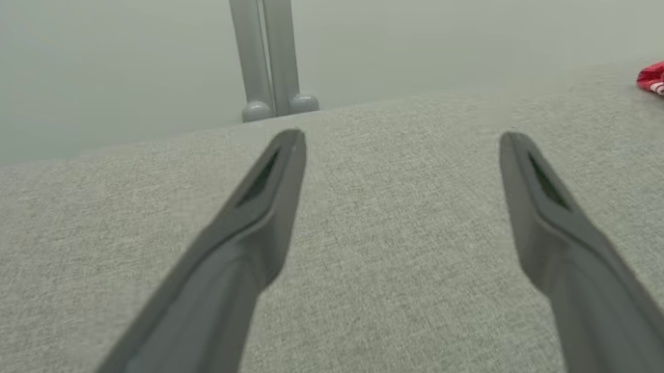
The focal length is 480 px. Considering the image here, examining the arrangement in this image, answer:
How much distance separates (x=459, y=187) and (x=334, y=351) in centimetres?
11.2

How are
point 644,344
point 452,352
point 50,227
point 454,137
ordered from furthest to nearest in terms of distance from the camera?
point 454,137
point 50,227
point 452,352
point 644,344

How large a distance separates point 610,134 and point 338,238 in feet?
0.627

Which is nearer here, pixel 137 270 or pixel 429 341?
pixel 429 341

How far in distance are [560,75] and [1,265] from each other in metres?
0.404

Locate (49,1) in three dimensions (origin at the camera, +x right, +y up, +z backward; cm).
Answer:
(-31.6, 20.8, -53.5)

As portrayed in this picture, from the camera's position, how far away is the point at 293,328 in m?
0.187

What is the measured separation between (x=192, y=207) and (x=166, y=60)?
0.414 meters

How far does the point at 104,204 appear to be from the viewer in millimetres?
265

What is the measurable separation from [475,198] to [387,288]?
73mm

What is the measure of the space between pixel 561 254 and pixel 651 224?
0.581 feet

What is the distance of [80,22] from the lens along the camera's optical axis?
55.6 centimetres

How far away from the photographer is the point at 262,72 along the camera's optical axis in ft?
2.125

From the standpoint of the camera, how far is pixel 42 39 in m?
0.556

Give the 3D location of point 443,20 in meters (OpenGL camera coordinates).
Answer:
(0.167, 0.250, -0.670)

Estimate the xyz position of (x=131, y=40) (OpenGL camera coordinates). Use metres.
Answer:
(-0.243, 0.179, -0.582)

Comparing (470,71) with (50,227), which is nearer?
(50,227)

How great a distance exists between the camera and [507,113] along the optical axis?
0.320 metres

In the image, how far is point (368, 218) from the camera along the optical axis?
23.4 cm

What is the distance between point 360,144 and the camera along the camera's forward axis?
29.9 cm

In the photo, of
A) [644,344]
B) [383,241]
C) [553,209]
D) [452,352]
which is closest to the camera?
[644,344]

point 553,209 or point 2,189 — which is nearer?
point 553,209

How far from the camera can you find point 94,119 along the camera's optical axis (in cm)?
62.6
